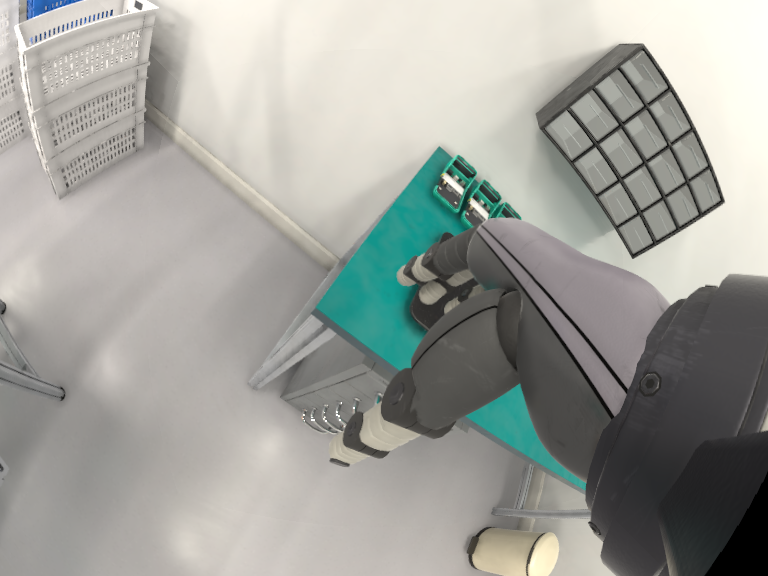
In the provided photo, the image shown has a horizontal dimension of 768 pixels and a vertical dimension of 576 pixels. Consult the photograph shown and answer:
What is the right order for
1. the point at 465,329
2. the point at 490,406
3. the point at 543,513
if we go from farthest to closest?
the point at 543,513, the point at 490,406, the point at 465,329

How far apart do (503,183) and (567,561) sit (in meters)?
1.72

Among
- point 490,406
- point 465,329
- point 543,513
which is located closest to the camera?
point 465,329

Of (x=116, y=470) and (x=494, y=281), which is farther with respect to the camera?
(x=116, y=470)

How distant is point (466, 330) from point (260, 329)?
1084mm

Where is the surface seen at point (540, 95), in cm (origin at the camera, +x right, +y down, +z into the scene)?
(37.3, -45.9, 55.9)

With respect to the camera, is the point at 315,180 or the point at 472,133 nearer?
the point at 472,133

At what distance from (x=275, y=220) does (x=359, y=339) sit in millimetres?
1006

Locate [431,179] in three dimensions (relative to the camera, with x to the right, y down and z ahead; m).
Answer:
(0.106, -0.242, 0.645)

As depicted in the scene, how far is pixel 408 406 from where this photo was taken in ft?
0.30

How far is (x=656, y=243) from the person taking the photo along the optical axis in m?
0.51

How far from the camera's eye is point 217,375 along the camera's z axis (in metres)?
0.89

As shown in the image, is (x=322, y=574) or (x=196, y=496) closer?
(x=196, y=496)

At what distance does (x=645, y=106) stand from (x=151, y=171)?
1665 mm

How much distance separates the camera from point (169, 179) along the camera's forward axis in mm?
1041

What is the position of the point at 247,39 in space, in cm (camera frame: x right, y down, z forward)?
(-44.2, -80.5, 68.5)

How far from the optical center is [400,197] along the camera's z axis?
55.2 cm

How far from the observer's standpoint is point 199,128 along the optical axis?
1021 mm

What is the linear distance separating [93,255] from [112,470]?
748 mm

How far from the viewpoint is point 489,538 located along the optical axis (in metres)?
1.03

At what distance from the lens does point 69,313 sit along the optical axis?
638 mm

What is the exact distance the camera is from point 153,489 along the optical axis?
23.63 inches

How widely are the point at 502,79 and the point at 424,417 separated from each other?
0.77 metres
